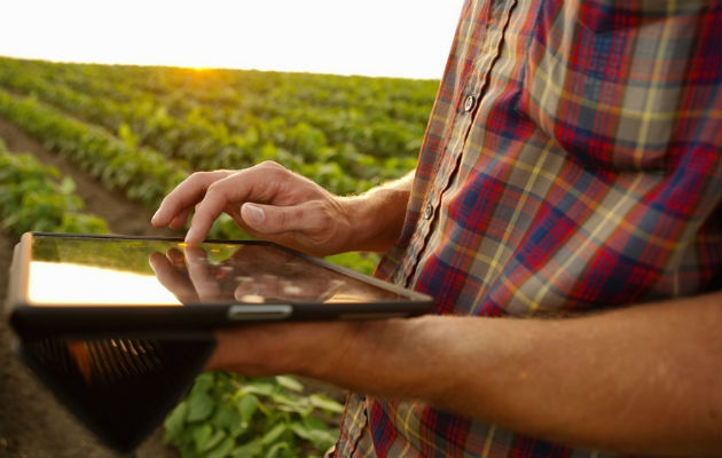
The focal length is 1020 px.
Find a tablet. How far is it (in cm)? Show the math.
Location: (183, 284)
Edge pixels: (12, 281), (431, 301)
Span in pixels = √((431 - 12)² + (301 - 281)²) = 419 px
Physical span ≈ 23.5 cm
Depth = focal length × physical span / span in pixels = 1020 × 23.5 / 419 = 57.2 cm
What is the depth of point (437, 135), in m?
0.808
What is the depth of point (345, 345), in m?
0.561
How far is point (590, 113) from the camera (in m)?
0.610
